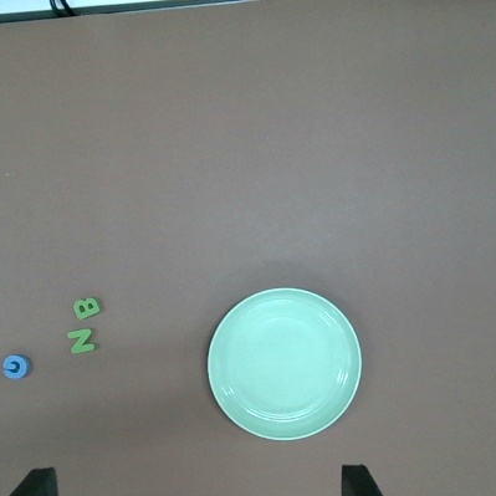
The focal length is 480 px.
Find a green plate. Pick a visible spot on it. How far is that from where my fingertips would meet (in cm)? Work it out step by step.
Where the fingertips would meet: at (199, 475), depth: about 16.4 cm
Green plate: at (285, 351), depth: about 64.0 cm
Ahead = object depth - fingertip depth = 64.0 - 16.4 = 47.6 cm
Right of the fingertips: about 8.2 cm
Down from the fingertips: about 0.8 cm
Straight-line distance = sqrt(ahead^2 + right^2 + down^2) = sqrt(47.6^2 + 8.2^2 + 0.8^2) = 48.3 cm
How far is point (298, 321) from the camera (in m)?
0.638
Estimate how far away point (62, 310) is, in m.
0.637
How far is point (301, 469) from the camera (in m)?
0.651
